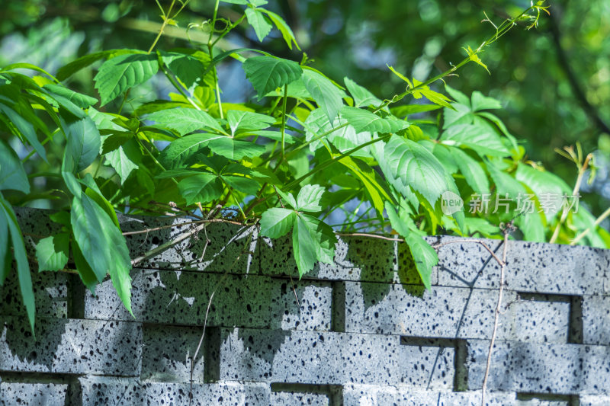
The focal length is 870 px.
Operator: Sanity check: how long is the gray concrete block at (224, 305) really?
Robot: 250 millimeters.
Operator: Which of the gray concrete block at (224, 305) or the serrated green leaf at (102, 244) is the shorter distance from the camera?
Robot: The serrated green leaf.
Operator: How far off is the gray concrete block at (224, 305) from the serrated green leaf at (102, 244)?
Robot: 182 millimeters.
